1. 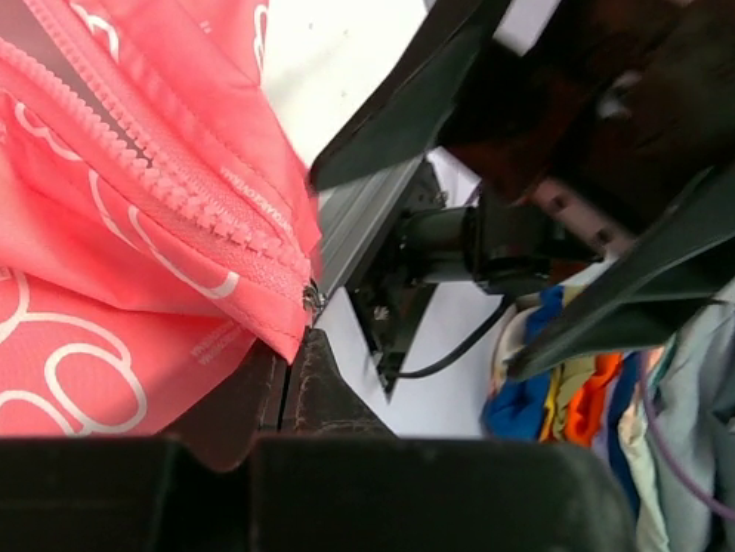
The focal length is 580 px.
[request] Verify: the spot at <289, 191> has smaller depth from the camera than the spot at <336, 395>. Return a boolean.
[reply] False
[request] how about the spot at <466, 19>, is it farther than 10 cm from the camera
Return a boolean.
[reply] True
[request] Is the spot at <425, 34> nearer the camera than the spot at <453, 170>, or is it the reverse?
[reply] spot at <425, 34>
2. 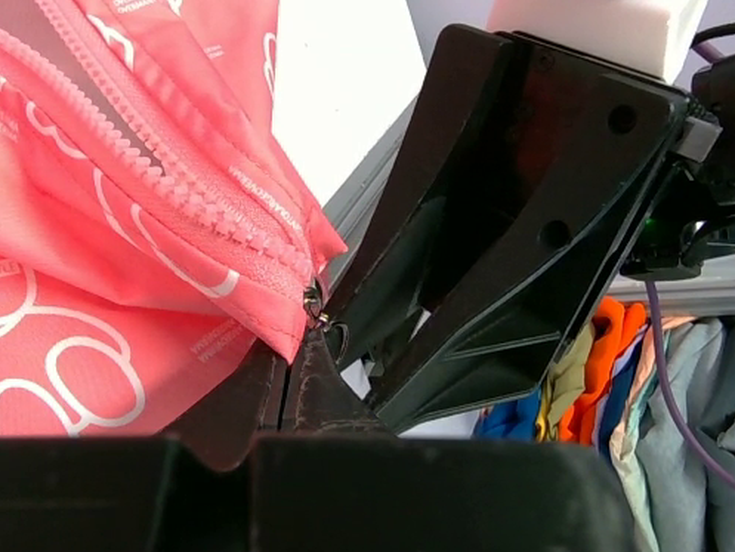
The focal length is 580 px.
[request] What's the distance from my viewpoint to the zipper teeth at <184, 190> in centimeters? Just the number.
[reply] 13.3
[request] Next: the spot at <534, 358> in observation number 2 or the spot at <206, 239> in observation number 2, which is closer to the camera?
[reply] spot at <206, 239> in observation number 2
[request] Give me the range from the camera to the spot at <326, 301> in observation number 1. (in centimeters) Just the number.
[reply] 39.8
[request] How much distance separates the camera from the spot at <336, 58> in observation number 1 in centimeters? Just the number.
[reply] 43.8
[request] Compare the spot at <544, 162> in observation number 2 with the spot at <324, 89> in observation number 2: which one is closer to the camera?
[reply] spot at <544, 162> in observation number 2
